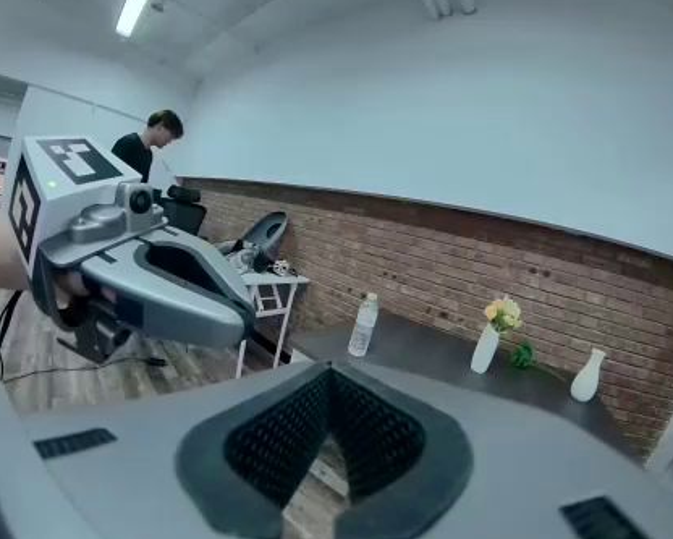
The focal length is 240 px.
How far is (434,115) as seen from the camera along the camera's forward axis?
117.8 cm

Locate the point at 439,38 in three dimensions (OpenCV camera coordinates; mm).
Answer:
(677, -1460, 1102)

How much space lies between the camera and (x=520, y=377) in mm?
858

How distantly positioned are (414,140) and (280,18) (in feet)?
6.712

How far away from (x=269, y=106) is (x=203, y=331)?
8.104ft

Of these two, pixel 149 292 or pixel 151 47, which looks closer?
pixel 149 292

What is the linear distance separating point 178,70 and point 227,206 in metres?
2.671

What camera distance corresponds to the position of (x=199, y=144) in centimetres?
271.3

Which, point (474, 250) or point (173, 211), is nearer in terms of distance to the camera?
point (474, 250)

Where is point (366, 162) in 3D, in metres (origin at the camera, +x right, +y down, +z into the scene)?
(0.189, -0.660, 1.419)

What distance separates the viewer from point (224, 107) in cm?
241.8

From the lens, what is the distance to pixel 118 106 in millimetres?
2256

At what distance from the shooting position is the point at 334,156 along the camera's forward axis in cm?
155.4

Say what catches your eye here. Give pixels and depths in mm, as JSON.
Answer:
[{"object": "flowers", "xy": [502, 313], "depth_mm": 809}]

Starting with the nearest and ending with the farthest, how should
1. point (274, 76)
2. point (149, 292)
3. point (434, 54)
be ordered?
point (149, 292) → point (434, 54) → point (274, 76)

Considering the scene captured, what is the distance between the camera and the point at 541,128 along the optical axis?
2.901 ft

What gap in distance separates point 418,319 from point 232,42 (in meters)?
3.519

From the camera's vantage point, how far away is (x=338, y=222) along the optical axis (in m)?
1.693
